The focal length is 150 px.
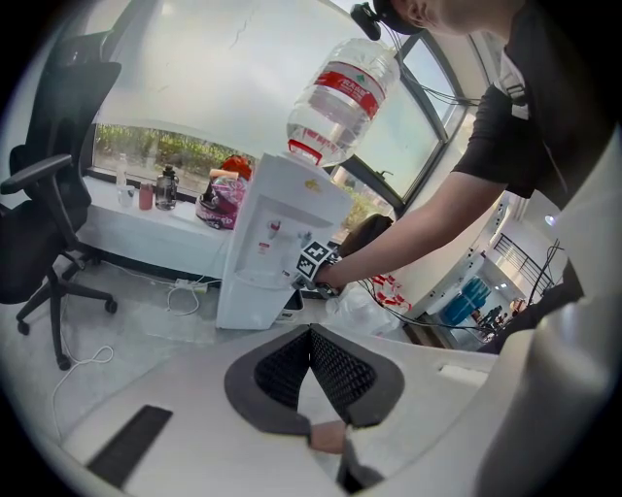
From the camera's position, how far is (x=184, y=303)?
2.074 ft

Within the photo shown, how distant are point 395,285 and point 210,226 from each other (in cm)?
134.0

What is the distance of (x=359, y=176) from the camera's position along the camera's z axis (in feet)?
3.300

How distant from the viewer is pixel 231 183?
623mm

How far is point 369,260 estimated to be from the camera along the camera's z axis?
29.7 centimetres

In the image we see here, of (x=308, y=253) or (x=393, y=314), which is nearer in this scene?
(x=308, y=253)

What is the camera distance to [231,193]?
0.623 metres

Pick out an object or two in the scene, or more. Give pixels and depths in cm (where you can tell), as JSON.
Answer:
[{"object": "dispenser", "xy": [267, 243], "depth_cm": 46.4}, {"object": "large water bottle", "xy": [343, 97]}, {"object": "desk", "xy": [155, 210]}]

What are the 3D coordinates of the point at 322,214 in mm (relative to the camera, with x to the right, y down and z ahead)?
(34, -102, 427)

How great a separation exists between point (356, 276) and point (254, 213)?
11.83 inches

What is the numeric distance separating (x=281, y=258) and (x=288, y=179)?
10.92 inches

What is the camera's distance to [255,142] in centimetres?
72.3

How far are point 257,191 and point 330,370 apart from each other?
36.2 cm

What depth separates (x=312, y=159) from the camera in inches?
15.16

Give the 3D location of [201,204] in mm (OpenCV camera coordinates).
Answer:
(-549, -222, 623)

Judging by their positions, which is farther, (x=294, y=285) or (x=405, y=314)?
(x=405, y=314)

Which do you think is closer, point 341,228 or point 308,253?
point 308,253

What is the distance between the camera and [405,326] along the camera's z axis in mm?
1504
